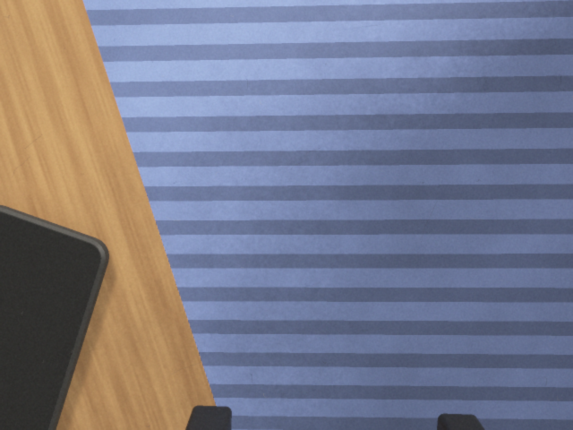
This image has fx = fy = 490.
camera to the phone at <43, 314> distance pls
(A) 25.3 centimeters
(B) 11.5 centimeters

(A)

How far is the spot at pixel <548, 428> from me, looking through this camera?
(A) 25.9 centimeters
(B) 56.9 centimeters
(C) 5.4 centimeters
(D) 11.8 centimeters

(A)

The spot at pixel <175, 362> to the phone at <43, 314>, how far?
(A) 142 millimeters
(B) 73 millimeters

(B)

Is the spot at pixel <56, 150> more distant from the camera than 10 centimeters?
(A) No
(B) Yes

(B)

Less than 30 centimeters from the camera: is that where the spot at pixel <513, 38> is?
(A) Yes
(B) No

(A)

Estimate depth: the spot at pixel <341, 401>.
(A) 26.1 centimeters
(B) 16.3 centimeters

(A)

